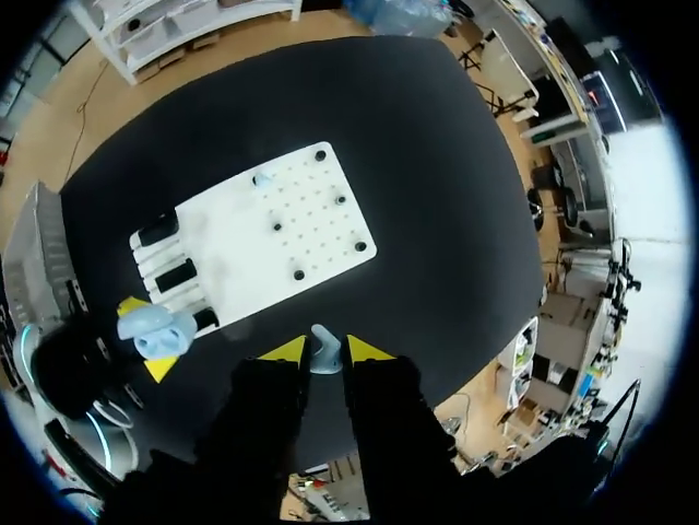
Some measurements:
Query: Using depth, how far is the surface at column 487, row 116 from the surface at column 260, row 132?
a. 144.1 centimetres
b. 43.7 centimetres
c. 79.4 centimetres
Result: b. 43.7 centimetres
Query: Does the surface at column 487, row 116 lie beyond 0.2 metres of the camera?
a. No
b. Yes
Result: b. Yes
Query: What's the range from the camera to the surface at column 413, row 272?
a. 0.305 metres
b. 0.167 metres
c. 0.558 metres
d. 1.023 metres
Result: a. 0.305 metres
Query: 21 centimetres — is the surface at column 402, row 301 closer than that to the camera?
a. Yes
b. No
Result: b. No
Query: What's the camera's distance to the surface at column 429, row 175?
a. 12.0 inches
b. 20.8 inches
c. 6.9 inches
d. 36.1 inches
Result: a. 12.0 inches
